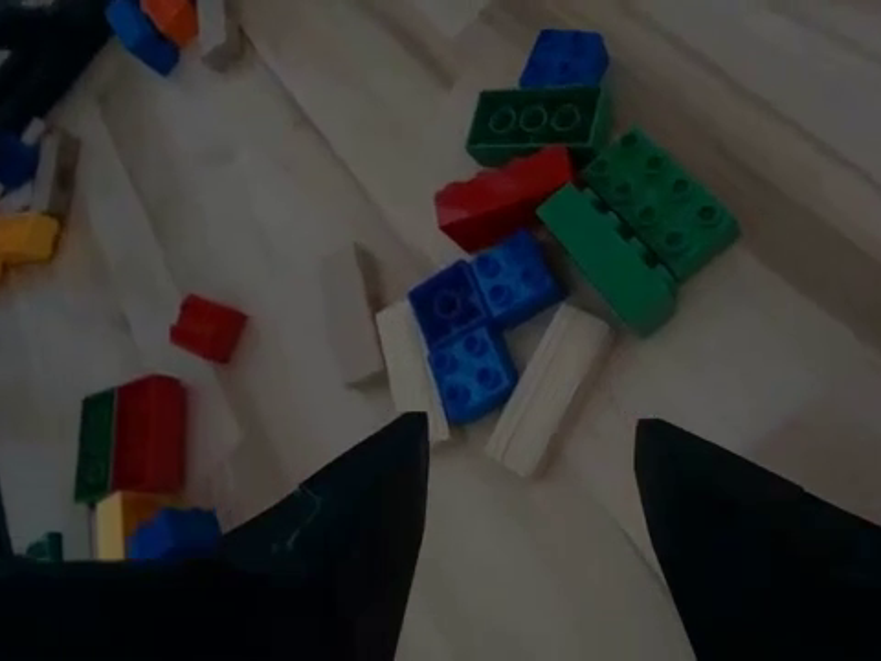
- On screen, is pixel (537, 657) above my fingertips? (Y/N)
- N.
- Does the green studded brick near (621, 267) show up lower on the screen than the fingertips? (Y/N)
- N.
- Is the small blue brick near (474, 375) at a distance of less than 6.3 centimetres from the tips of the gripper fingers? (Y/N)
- N
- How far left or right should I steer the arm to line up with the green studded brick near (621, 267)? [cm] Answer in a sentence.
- The left/right gap between the gripper fingers and the green studded brick near (621, 267) measures 4.2 centimetres to the right.
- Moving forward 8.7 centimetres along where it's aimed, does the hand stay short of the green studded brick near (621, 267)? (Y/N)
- Y
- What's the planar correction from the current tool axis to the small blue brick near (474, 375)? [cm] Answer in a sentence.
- In the gripper frame, pointing the fingers straight at the small blue brick near (474, 375) calls for a shift of 1.5 centimetres to the left and 5.0 centimetres down.
